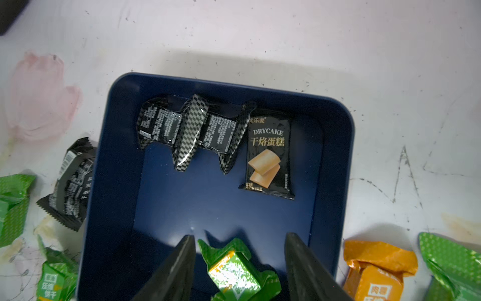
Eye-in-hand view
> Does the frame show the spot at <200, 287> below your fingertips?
Yep.
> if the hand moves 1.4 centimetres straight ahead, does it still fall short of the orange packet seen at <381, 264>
Yep.
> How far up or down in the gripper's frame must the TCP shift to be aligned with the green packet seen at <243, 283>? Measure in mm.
down by 80
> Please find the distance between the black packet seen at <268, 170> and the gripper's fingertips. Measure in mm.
73
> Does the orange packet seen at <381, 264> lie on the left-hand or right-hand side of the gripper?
right
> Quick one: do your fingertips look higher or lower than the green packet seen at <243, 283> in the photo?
Higher.
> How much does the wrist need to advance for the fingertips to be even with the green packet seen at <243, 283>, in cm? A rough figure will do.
2
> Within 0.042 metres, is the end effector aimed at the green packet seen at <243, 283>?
Nope.
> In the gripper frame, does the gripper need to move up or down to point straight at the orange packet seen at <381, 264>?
down
